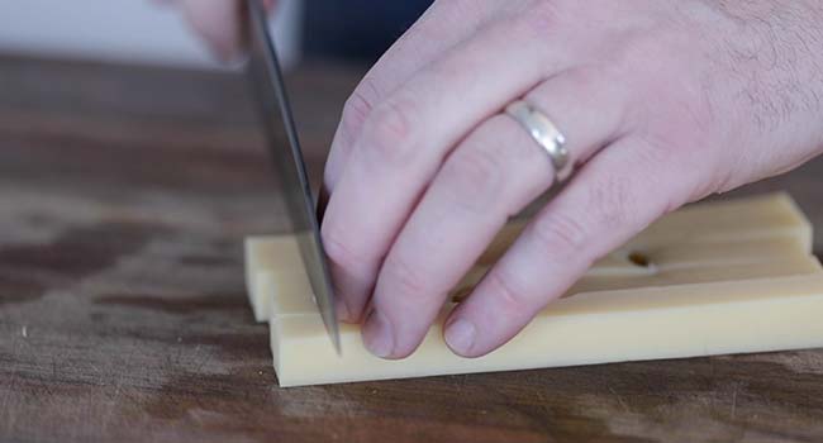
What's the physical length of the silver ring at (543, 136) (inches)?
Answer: 0.8 inches
